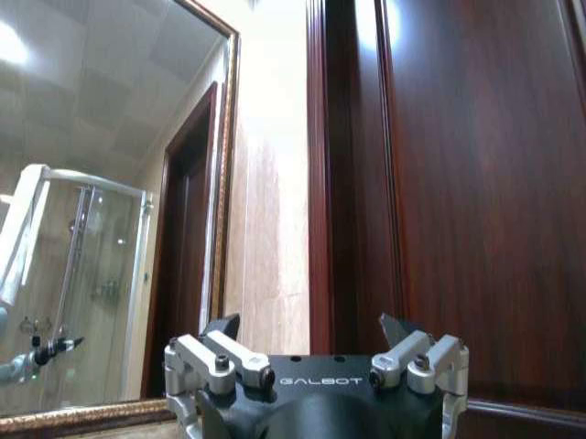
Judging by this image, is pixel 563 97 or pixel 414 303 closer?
pixel 563 97

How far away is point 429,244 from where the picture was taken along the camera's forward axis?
26.67 inches

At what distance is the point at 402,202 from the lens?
74.9cm

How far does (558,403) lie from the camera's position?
0.48 metres

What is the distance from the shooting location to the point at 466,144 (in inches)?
25.67

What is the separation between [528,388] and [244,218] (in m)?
0.88

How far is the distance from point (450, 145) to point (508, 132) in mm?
114

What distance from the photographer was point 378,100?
2.813 feet

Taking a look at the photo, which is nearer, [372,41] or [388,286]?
[388,286]

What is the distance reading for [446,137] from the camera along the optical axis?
0.69 meters

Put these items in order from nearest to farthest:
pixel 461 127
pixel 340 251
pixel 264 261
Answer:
pixel 461 127 < pixel 340 251 < pixel 264 261

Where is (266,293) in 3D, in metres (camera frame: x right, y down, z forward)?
(-0.092, 0.165, 0.949)

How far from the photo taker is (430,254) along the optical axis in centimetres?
67.4

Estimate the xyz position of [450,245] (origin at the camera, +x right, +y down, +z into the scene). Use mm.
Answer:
(335, 35, 644)

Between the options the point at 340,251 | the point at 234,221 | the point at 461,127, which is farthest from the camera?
the point at 234,221

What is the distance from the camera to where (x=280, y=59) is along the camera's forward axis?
1099mm

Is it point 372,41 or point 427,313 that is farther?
point 372,41

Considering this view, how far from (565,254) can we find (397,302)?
31.7 cm

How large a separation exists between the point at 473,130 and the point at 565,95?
150 millimetres

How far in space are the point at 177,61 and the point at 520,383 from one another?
187.9 centimetres

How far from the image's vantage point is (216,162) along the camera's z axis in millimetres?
1027

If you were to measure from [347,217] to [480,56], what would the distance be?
0.42 meters

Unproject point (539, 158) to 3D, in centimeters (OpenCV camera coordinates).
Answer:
(45.2, -9.1, 54.7)
